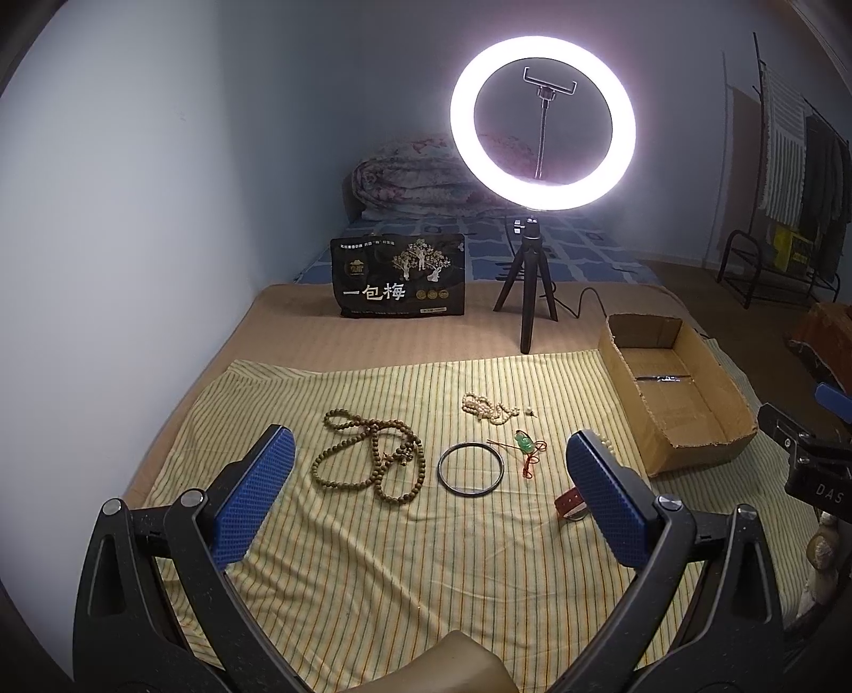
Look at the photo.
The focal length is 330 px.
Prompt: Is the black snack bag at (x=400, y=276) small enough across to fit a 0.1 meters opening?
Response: No.

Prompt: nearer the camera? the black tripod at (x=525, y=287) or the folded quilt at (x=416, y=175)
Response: The black tripod.

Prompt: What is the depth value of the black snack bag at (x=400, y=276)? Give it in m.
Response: 0.566 meters.

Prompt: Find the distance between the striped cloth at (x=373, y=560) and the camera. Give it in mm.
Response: 249 millimeters.

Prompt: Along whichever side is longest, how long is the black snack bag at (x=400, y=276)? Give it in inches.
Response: 9.3 inches.

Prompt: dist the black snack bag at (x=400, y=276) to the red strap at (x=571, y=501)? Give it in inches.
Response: 17.3 inches.

